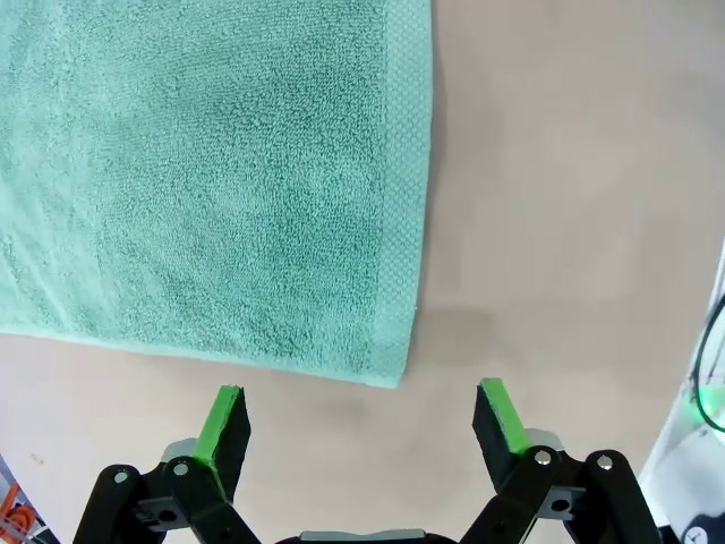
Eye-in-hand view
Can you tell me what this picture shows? A black two-fingered gripper is open over a beige surface where a mint-coloured towel is lying, with a bit of black cable at the right edge and something orange in the lower left corner.
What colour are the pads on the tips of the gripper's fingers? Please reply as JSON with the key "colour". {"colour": "green"}
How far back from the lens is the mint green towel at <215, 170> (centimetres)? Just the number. 16.0
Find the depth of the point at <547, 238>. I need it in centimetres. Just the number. 15.3
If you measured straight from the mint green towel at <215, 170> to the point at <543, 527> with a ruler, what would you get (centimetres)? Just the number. 27.9
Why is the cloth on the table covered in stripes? It isn't striped; the cloth is one plain colour with a textured band along its edge.
